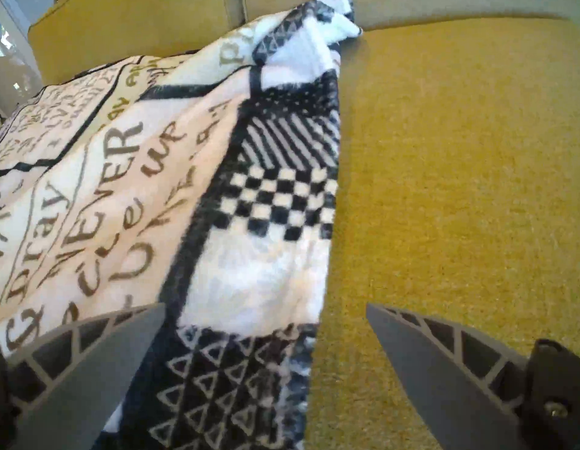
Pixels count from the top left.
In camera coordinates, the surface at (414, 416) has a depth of 10.8 centimeters.
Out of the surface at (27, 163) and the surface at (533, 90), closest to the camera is the surface at (533, 90).
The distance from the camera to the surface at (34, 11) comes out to 205.3 centimeters.
